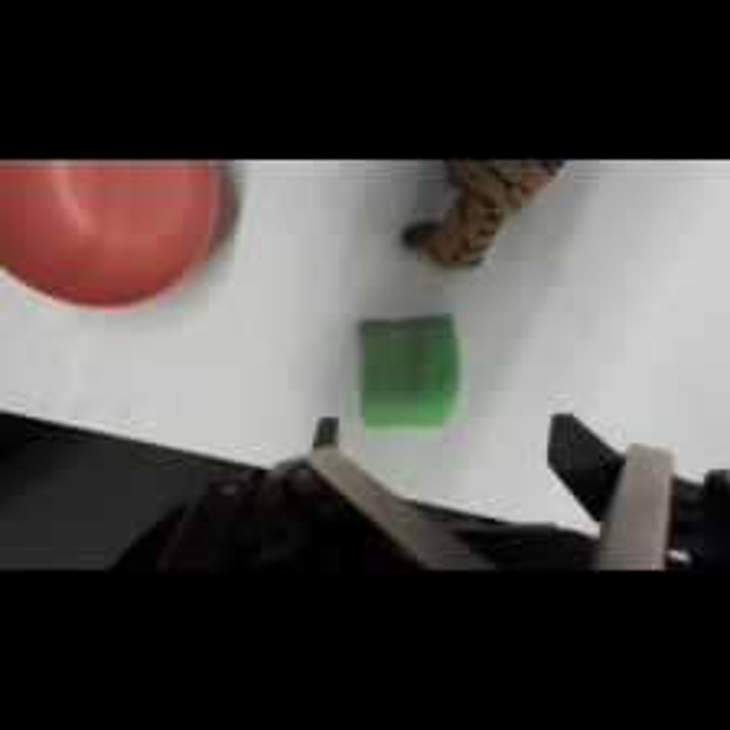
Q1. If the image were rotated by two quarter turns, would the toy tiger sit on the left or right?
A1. left

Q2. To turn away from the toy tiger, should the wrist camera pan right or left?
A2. left

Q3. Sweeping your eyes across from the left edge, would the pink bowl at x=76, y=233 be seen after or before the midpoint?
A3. before

